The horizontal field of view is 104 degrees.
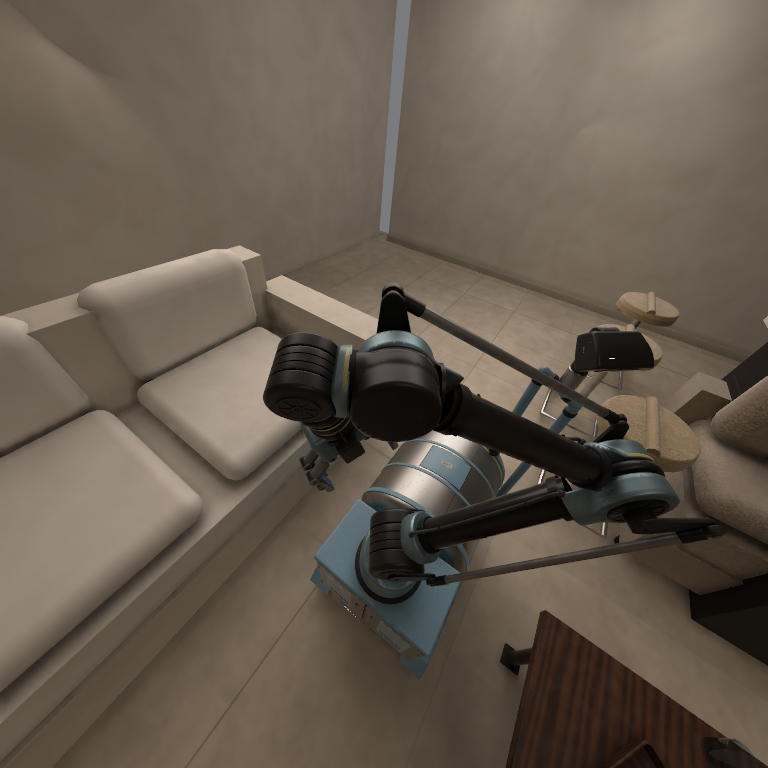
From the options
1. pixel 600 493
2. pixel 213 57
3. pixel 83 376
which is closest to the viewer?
pixel 600 493

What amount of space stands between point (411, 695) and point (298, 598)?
1.855ft

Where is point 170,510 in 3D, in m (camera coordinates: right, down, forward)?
(-0.705, 0.418, 0.980)

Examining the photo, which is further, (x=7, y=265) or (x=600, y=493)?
(x=7, y=265)

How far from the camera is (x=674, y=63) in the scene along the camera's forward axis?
230.7 cm

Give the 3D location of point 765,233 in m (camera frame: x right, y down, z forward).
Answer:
(3.229, -1.274, 2.509)

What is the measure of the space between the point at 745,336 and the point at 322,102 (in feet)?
15.507

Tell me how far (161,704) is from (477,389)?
90.22 inches

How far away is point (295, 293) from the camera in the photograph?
5.723 ft

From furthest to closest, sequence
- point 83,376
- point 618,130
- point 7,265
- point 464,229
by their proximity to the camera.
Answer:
point 464,229 > point 618,130 > point 7,265 > point 83,376

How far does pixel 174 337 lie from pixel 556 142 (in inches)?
148.16

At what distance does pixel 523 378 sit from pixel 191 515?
7.934 feet

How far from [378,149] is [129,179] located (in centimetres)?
291.6

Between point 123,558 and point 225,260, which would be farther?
point 225,260

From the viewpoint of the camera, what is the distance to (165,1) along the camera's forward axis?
1763 mm

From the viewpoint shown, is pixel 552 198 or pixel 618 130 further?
pixel 552 198

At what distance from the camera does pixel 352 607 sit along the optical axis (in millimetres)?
1024

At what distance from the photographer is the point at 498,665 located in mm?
1209

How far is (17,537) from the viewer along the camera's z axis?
885 millimetres

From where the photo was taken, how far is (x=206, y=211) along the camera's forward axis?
2.456m

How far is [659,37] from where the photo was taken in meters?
2.282

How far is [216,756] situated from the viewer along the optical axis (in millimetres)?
984

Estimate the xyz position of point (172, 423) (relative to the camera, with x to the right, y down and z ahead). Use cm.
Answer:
(-88.5, 16.5, 124.1)
